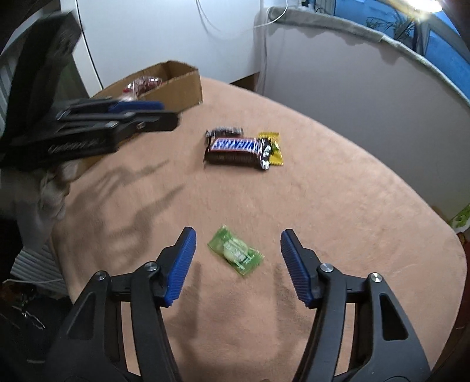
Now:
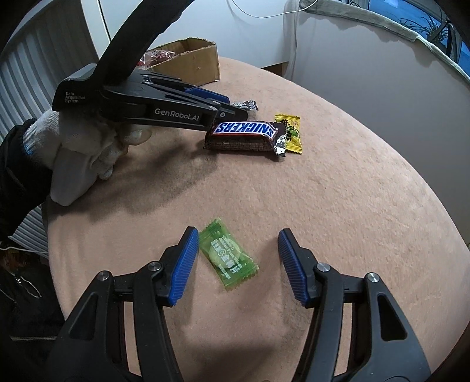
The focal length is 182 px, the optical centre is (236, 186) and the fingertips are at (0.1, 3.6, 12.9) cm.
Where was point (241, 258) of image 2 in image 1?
[249, 252]
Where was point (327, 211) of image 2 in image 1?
[309, 207]
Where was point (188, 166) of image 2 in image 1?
[192, 184]
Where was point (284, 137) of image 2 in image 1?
[268, 151]
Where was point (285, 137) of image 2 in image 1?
[269, 151]
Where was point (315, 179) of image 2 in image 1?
[297, 184]
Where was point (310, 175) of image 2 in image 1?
[292, 181]
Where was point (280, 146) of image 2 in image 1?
[265, 159]
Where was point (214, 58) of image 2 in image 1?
[197, 83]
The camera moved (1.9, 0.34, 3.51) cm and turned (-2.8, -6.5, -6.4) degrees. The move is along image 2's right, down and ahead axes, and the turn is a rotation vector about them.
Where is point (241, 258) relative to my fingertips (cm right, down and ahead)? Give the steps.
In image 1: (249, 252)
Lens distortion: small
Corrected for the turn = (249, 252) rotated by (2.8, 6.5, 6.4) degrees = (263, 245)
Parallax in x = 263 - 241 = 22 px
Pixels from centre = 263 - 236 = 27 px
Depth = (focal length * move right - pixels from centre * move ahead) / parallax = (182 * 1.9 - 27 * 3.51) / 22 = (345.8 - 94.77) / 22 = 251.03 / 22 = 11.4 cm
Right of the camera ~ 0.4 cm
Down from the camera ~ 4.8 cm
From the fingertips = (right, down, depth) - fingertips = (0.4, 4.8, 11.4) - (0.1, 3.6, 12.9) = (0.3, 1.2, -1.5) cm
If I closed now, would that point be between the fingertips? yes
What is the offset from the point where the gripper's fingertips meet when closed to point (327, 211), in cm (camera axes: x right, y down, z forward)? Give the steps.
In image 1: (309, 207)
Lens distortion: too large to triangulate
Depth by eye ~ 13.0 cm
Right of the camera ~ 7.2 cm
Down from the camera ~ 2.0 cm
From the fingertips = (right, down, depth) - fingertips = (7.2, 2.0, 13.0) - (0.1, 3.6, 12.9) = (7.1, -1.6, 0.1) cm
If I closed now, would that point be between the fingertips? no
